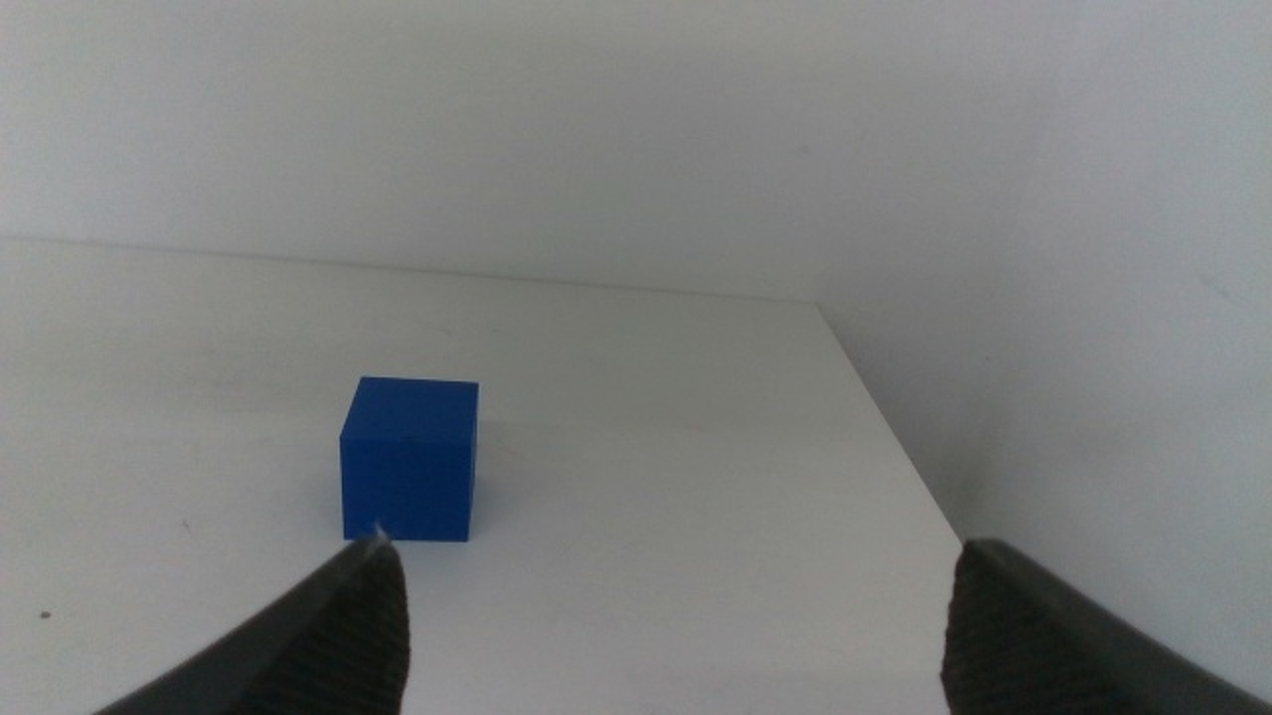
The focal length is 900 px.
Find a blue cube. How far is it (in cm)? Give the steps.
Pixel: (412, 457)
Edges: (406, 538), (410, 379)
Apparent size = sqrt((410 - 406)^2 + (538 - 379)^2) = 159 px
True size ≈ 7.0 cm
Depth = focal length * true size / apparent size = 900 * 7.0 / 159 = 39.6 cm
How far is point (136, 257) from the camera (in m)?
0.62
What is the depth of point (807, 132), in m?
0.61
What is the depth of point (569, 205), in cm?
62.9
